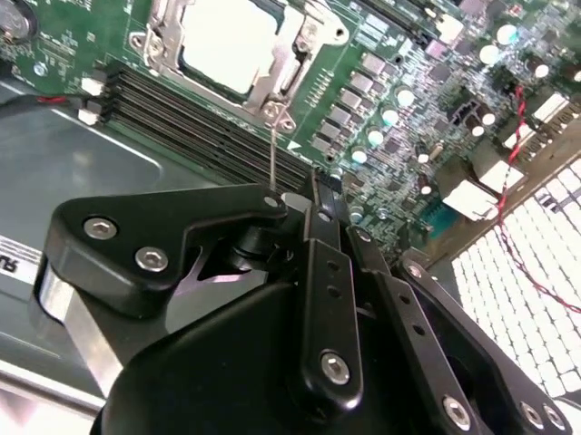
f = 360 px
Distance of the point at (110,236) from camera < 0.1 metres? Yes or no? Yes.
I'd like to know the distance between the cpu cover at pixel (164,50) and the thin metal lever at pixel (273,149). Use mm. Approx. 79 millimetres.
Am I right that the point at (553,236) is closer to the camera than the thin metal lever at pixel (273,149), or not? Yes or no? Yes.
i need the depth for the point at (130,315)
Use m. Approx. 0.071 metres.
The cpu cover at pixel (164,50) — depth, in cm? Approx. 18.9 centimetres.
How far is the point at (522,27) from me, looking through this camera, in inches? Approx. 6.3 inches.
